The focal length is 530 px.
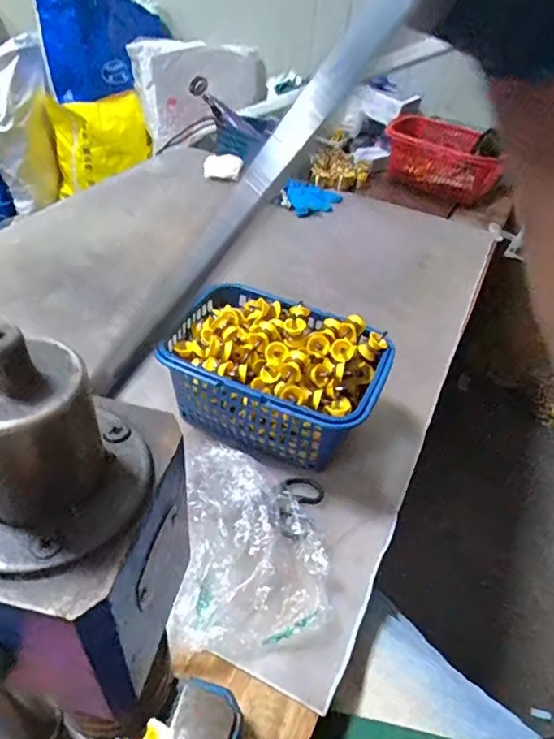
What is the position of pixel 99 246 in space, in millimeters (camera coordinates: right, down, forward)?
(-303, -210, 906)

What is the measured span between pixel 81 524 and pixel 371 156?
51.21 inches

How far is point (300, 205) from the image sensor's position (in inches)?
42.97

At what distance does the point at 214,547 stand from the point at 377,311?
55.2 centimetres

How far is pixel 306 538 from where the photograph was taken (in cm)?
52.0

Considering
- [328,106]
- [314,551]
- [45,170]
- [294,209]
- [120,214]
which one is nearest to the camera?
[314,551]

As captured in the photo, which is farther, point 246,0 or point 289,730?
point 246,0

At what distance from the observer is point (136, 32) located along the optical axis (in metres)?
1.386

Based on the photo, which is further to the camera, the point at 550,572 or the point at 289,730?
the point at 550,572

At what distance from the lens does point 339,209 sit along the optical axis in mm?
1114

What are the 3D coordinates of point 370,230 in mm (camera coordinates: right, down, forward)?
(187, -281, 1069)

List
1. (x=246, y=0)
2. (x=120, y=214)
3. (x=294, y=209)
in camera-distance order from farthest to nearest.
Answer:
(x=246, y=0), (x=294, y=209), (x=120, y=214)

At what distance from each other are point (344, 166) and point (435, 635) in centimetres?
106.5

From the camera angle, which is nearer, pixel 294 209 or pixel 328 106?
pixel 294 209

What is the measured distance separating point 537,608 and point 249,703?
0.977 meters

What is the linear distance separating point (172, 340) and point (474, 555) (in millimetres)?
978

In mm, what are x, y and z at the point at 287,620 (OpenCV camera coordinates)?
(10, 224, 475)

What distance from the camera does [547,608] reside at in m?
1.168

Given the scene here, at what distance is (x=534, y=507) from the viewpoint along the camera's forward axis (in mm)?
1227

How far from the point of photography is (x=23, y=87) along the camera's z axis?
145.8cm

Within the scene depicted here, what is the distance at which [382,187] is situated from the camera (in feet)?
3.949

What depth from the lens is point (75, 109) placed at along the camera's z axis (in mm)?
1428

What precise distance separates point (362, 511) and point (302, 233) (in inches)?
24.51
